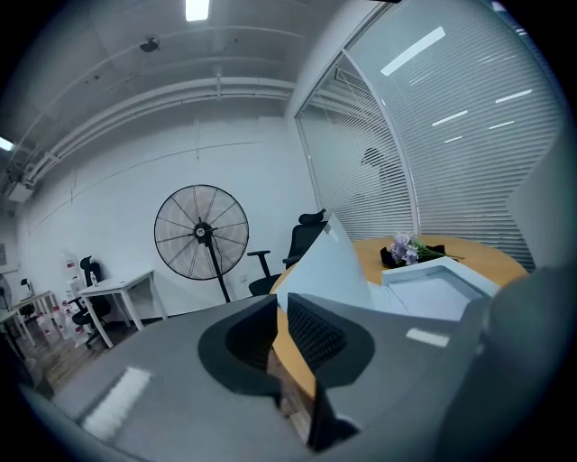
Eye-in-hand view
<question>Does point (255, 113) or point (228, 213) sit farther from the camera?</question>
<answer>point (255, 113)</answer>
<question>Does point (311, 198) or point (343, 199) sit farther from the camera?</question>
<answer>point (311, 198)</answer>
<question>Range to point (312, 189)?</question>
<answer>roughly 1.74 metres</answer>
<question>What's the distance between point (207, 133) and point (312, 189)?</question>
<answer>roughly 1.63 metres</answer>
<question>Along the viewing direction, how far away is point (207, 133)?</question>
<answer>roughly 1.48 metres</answer>
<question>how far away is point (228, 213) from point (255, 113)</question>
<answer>roughly 1.76 metres</answer>
